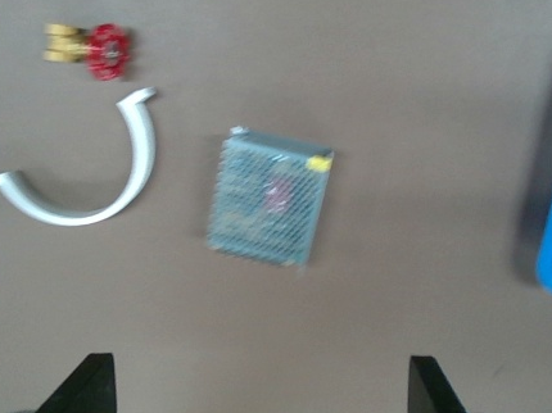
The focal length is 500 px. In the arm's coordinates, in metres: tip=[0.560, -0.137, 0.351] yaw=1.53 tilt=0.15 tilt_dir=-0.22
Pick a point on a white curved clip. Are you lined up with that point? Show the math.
White curved clip: at (13, 185)
Where the gripper would land: (290, 180)
Gap right in the picture ≈ -0.282 m
Gap up in the picture ≈ -0.005 m
Picture right, in the arm's axes = (cos(yaw), sin(yaw)) = (cos(1.53), sin(1.53)) = (0.041, 0.999)
Picture up, in the arm's axes = (-sin(yaw), cos(yaw)) = (-0.999, 0.041)
Move = gap right × picture right + gap up × picture up = -0.282 × (0.041, 0.999) + (-0.005) × (-0.999, 0.041) = (-0.007, -0.282) m
Goal = tip + move = (0.560, -0.137) + (-0.007, -0.282) = (0.553, -0.419) m
Length of the move = √((-0.007)² + (-0.282)²) = 0.282 m
Lined up (within 0.02 m)? 0.282 ≥ 0.02, so no
